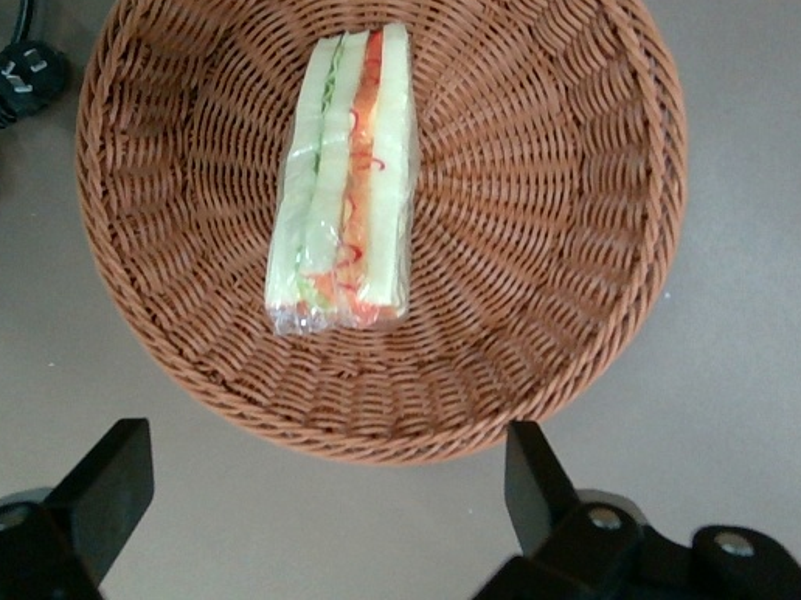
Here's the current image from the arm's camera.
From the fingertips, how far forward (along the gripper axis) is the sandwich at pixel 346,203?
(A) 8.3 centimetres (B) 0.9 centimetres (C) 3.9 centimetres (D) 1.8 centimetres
A
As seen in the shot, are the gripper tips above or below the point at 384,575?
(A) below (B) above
B
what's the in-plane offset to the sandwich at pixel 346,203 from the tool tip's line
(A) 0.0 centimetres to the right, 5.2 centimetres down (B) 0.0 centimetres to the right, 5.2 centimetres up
B
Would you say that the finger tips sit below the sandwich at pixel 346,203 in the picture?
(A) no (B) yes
B
